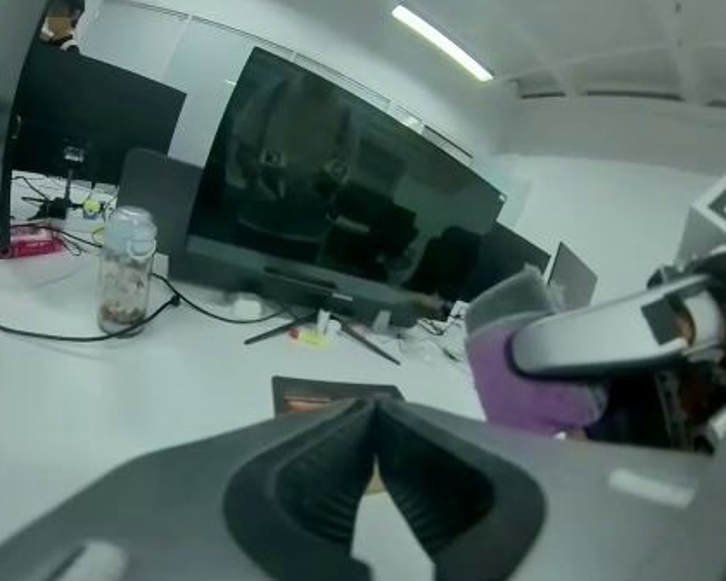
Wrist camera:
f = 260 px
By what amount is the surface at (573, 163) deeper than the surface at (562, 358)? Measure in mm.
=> Just about 2200 mm.
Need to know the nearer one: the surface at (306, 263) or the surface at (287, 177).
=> The surface at (287, 177) is the nearer one.
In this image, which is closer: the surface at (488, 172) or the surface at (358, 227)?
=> the surface at (358, 227)
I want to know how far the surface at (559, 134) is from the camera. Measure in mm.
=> 2465 mm from the camera.
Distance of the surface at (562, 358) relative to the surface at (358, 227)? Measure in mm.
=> About 426 mm, straight-line.
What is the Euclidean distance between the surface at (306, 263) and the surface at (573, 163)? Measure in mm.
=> Estimated: 3410 mm.
